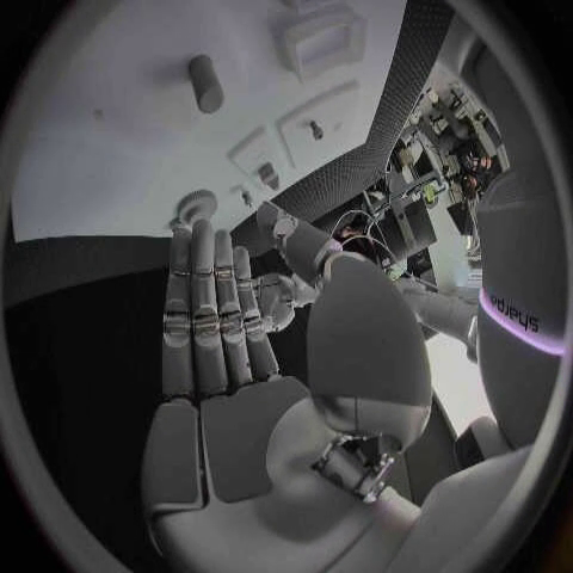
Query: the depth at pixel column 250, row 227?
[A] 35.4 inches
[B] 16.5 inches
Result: [B] 16.5 inches
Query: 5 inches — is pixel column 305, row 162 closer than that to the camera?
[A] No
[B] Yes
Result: [A] No
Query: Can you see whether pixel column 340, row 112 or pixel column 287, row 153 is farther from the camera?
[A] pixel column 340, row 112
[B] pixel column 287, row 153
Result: [B] pixel column 287, row 153
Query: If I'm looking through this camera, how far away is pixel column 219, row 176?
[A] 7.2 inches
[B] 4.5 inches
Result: [A] 7.2 inches
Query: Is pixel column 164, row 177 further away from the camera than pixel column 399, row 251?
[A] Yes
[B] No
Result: [B] No
